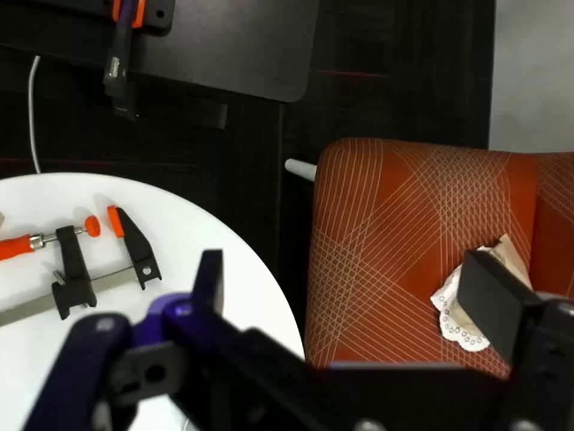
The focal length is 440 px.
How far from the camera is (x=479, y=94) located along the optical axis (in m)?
1.640

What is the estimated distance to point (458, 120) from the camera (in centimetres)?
161.9

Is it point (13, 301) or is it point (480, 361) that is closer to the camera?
point (13, 301)

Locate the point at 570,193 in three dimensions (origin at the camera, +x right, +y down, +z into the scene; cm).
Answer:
(61.5, -4.9, 100.2)

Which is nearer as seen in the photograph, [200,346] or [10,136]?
[200,346]

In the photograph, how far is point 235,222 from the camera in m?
1.361

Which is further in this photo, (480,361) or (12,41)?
(480,361)

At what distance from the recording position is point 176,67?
536mm

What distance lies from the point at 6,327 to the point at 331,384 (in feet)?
1.784

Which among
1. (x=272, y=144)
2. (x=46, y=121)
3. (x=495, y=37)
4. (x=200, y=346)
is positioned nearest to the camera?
(x=200, y=346)

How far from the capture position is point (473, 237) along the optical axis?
1033 mm

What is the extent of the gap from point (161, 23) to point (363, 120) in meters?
1.067

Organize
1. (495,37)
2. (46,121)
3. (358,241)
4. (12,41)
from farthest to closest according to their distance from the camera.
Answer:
(495,37) → (46,121) → (358,241) → (12,41)

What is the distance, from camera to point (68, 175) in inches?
19.97

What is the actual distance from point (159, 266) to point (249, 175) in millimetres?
838

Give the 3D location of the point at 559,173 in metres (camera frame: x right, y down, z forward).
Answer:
(0.617, -0.095, 1.045)

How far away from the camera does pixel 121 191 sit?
0.524 m

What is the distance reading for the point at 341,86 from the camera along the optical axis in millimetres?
1458

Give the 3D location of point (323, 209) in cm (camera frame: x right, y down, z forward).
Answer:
(7.9, -1.2, 97.9)

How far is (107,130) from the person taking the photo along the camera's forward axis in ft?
3.984

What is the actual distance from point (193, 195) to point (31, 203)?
2.689 feet

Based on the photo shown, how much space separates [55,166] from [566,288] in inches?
50.93

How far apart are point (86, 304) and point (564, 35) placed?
1559mm
